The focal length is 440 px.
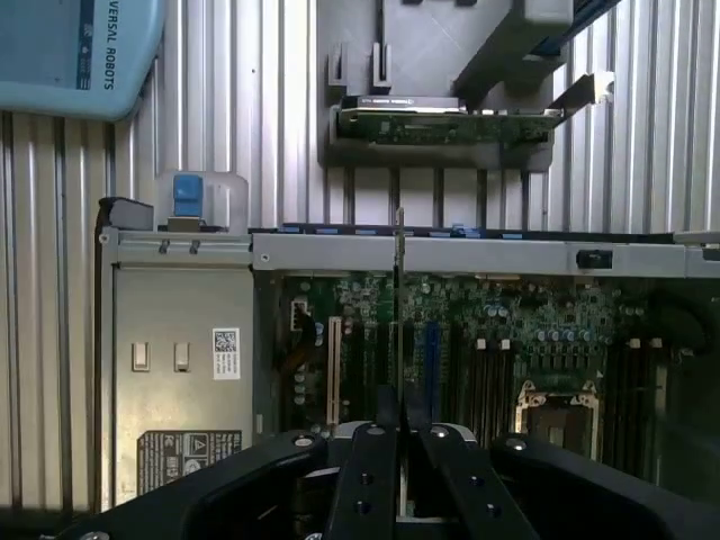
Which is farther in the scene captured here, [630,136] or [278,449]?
[630,136]

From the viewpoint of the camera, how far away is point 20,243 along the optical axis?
363 millimetres

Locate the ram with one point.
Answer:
(399, 281)

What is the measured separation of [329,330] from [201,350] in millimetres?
149

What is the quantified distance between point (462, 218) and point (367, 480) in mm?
335

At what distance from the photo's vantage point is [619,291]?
386mm

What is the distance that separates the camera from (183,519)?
7.4cm

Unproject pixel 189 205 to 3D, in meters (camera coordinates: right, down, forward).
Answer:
(-0.083, -0.034, 0.216)

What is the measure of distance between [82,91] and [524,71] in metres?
0.348

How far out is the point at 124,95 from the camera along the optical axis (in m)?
0.330

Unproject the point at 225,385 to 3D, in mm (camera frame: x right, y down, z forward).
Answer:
(-66, 54, 218)

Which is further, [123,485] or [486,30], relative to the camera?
[486,30]

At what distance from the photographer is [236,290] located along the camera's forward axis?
216 millimetres

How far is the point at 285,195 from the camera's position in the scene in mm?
380

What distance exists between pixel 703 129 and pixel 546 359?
26.9 cm

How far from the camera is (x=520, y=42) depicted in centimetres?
27.3

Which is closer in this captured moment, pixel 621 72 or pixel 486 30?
pixel 486 30

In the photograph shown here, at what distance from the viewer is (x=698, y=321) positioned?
13.86 inches
